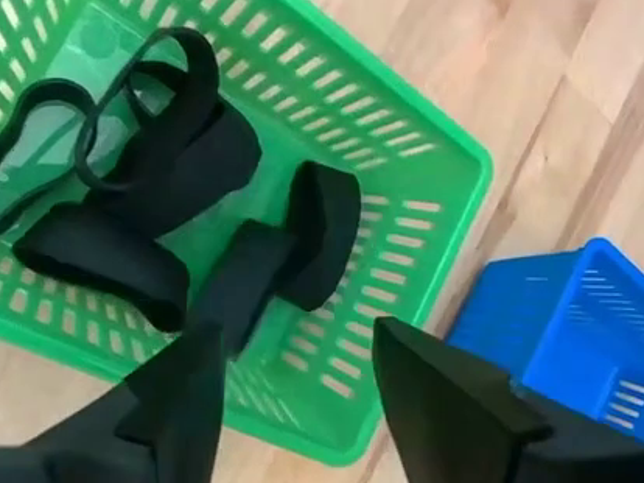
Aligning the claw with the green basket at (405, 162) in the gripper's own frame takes 4.4 centimetres right and 2.6 centimetres up.
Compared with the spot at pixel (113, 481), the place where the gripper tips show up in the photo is higher.
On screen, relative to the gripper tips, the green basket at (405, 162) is higher.
